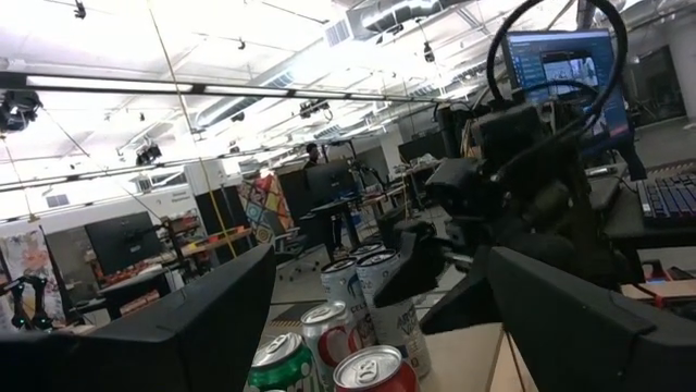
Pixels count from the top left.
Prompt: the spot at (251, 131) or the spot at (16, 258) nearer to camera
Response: The spot at (16, 258).

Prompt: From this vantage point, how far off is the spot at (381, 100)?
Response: Approx. 530 centimetres.

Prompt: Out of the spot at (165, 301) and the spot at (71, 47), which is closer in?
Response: The spot at (165, 301).

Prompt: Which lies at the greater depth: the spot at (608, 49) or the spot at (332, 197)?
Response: The spot at (332, 197).

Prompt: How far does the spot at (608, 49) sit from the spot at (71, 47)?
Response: Approx. 392 centimetres.

